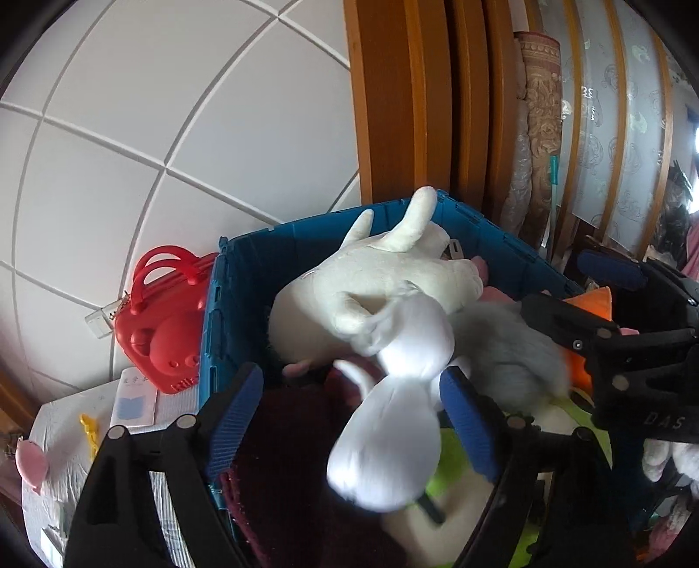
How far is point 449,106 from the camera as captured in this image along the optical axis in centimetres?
45.8

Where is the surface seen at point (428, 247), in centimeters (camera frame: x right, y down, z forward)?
(8.9, -5.5, 28.8)

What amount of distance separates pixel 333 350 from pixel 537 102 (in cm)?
100.2

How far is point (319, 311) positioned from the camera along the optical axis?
0.272m

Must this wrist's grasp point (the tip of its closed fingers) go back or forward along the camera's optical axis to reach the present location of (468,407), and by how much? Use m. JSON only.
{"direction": "back", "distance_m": 0.046}

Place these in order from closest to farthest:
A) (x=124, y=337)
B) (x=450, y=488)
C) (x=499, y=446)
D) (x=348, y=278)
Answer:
1. (x=499, y=446)
2. (x=450, y=488)
3. (x=348, y=278)
4. (x=124, y=337)

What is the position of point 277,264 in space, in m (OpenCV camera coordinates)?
(-0.122, -0.053, 0.446)

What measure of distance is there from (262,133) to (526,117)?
82.1cm

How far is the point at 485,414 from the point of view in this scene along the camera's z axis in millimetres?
78

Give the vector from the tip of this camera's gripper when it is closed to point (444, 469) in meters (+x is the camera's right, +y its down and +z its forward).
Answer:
(0.060, 0.074, 0.005)

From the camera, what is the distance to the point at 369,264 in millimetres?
262

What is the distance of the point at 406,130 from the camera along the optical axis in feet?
1.663

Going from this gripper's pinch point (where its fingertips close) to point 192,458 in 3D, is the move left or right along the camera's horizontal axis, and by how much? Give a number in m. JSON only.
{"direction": "left", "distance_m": 0.044}

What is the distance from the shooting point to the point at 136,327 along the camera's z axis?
374 mm

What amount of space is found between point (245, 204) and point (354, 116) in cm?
33.6

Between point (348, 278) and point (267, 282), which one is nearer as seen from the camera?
point (348, 278)

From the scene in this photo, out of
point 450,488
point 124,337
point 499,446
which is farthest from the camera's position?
point 124,337

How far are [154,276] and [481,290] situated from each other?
1.983 feet

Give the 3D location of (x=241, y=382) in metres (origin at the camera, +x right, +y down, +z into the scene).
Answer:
(-0.042, 0.034, 0.095)

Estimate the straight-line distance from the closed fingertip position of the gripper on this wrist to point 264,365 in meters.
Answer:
0.220

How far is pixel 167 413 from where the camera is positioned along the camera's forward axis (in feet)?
1.535

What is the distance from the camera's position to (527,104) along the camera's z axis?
0.574 metres

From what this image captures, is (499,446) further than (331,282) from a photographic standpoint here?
No

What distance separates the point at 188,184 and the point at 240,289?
33.6 centimetres

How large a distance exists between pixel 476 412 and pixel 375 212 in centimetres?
41.3

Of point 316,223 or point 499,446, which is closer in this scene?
point 499,446

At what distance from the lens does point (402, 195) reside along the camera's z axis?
60.6 centimetres
